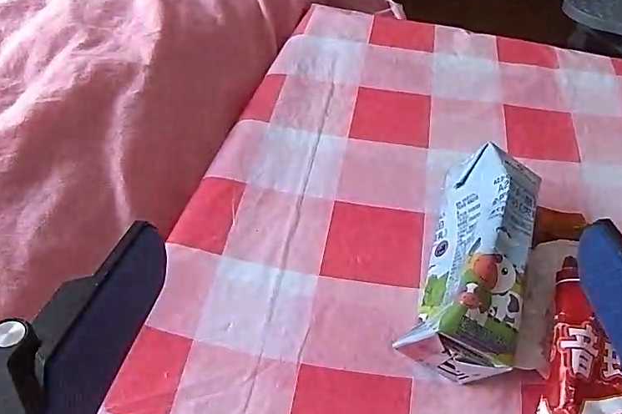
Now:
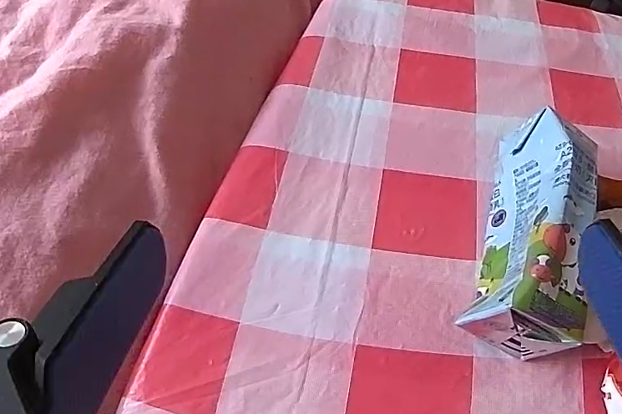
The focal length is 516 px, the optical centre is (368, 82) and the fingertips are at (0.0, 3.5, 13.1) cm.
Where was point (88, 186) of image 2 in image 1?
[58, 209]
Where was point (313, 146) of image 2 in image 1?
[270, 178]
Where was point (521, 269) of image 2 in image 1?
[454, 296]
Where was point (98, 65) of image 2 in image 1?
[71, 98]
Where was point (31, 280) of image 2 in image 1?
[4, 293]
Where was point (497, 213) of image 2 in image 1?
[440, 244]
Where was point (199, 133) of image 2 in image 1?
[164, 164]
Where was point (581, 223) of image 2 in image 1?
[516, 253]
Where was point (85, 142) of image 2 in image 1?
[57, 169]
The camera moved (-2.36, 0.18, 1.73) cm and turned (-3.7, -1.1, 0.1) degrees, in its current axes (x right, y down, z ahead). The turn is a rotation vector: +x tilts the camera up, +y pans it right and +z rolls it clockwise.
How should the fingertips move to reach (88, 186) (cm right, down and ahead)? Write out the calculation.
In image 1: (58, 209)
Lens distortion: too large to triangulate
Depth ≈ 24.0 cm
Right of the camera ≈ -14.8 cm
Down from the camera ≈ 5.5 cm
Offset = (right, down, depth) − fingertips = (-14.8, 5.5, 24.0) − (0.0, 3.5, 13.1) = (-14.8, 2.0, 10.9) cm
Would the fingertips close on that exact spot? no
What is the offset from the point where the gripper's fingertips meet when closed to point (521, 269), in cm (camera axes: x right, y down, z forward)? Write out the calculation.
In image 1: (454, 296)
Lens distortion: too large to triangulate
Depth ≈ 20.3 cm
Right of the camera ≈ 6.5 cm
Down from the camera ≈ 8.0 cm
Offset = (right, down, depth) − fingertips = (6.5, 8.0, 20.3) − (0.0, 3.5, 13.1) = (6.5, 4.5, 7.2) cm
Would the fingertips close on that exact spot? no
